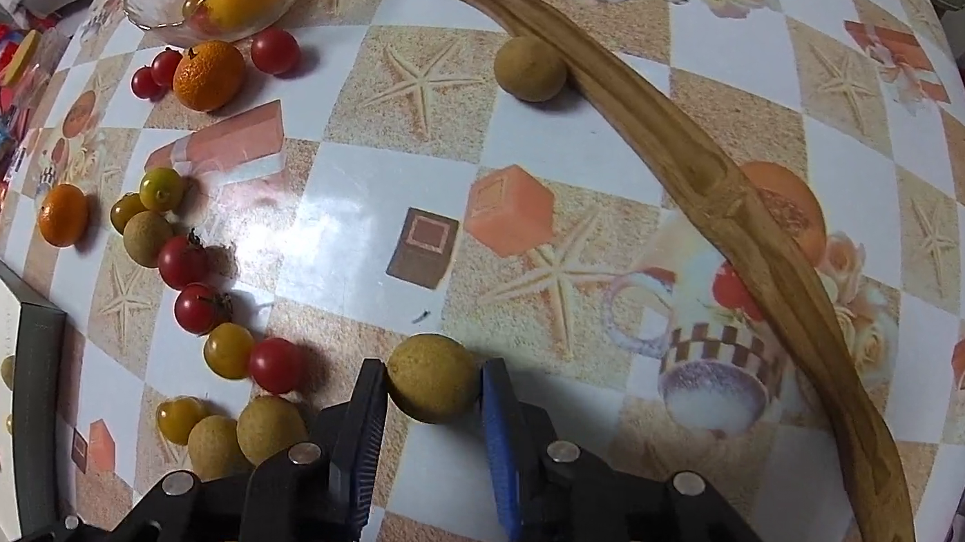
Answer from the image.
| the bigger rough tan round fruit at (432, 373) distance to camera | 113mm |
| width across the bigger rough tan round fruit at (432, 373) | 24mm |
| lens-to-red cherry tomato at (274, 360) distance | 136mm |
